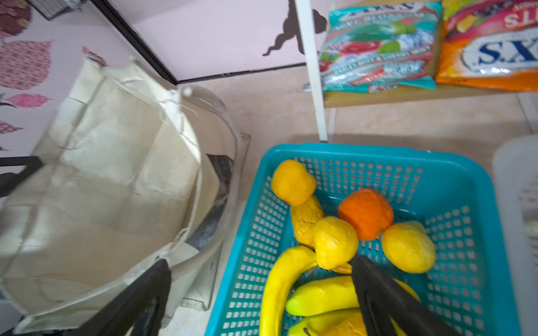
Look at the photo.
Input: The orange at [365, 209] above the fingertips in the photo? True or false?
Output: True.
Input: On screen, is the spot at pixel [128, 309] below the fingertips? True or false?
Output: True.
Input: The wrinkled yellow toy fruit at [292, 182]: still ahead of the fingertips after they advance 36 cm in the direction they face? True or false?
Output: false
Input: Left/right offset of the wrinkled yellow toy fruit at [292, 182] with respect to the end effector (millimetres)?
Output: It's 48 mm to the right.
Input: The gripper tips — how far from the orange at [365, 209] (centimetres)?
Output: That's about 21.1 cm.
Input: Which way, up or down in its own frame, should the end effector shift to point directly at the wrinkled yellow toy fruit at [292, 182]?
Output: Move the gripper down.
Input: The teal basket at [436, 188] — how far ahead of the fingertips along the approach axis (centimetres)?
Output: Approximately 13.0 cm.
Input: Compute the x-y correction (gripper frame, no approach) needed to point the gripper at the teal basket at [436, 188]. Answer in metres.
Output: You'd move 0.219 m to the right and 0.047 m down.
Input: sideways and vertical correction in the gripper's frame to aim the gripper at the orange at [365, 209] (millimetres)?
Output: Aligning the claw with the orange at [365, 209] in the tool frame takes 142 mm to the right and 81 mm down.
